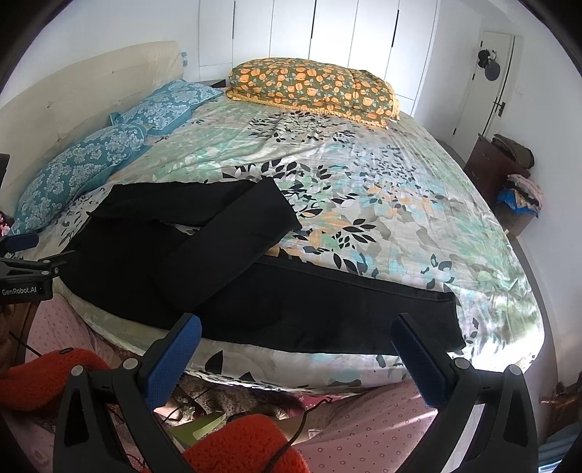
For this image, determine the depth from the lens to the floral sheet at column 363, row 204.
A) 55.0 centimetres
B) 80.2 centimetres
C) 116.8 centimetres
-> A
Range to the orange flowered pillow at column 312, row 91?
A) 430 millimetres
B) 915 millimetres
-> B
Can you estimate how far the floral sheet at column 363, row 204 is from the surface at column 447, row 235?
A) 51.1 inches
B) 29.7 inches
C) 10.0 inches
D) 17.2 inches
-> C
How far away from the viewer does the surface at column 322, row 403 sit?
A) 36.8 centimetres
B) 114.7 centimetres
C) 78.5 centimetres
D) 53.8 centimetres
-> A
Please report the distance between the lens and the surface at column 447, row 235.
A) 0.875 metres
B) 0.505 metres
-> B
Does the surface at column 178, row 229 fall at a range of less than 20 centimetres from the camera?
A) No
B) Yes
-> A
